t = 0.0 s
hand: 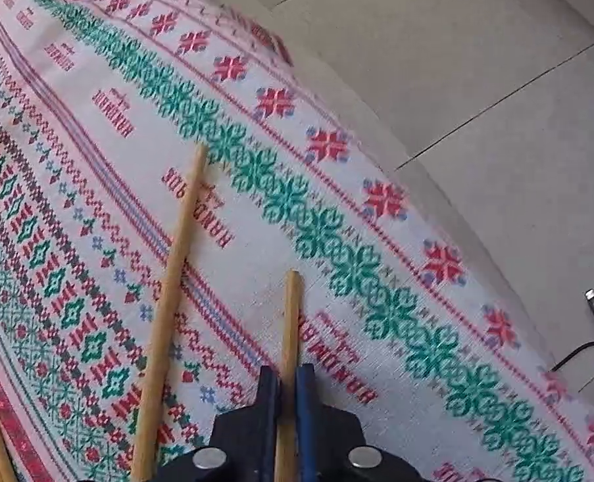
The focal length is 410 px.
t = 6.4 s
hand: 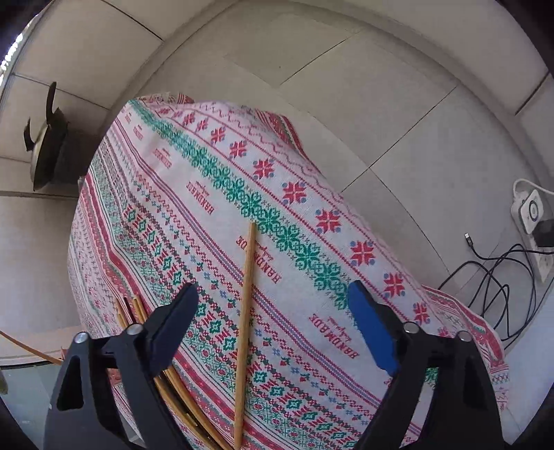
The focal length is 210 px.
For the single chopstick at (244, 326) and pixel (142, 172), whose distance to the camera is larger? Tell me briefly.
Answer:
I think pixel (142, 172).
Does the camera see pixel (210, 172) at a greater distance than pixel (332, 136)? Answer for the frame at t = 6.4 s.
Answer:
No
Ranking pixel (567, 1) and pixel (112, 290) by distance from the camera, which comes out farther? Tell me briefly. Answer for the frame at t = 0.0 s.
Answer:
The farther one is pixel (567, 1).
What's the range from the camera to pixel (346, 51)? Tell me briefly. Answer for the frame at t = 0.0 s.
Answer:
The camera is 45.8 cm from pixel (346, 51).
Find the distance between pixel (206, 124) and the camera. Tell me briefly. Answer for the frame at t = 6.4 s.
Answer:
About 17.1 cm from the camera.
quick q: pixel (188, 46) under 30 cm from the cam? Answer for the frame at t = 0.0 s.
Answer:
Yes
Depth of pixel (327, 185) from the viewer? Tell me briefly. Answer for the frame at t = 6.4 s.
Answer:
I'd estimate 14.1 cm.
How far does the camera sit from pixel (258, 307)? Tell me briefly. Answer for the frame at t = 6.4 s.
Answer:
The camera is 13.9 cm from pixel (258, 307).
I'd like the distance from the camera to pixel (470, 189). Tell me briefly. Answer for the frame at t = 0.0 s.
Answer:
38.8 cm or so.
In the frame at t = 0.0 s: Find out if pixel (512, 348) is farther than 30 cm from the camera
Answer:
No
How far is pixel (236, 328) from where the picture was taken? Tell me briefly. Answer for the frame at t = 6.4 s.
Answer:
About 14.4 cm from the camera.
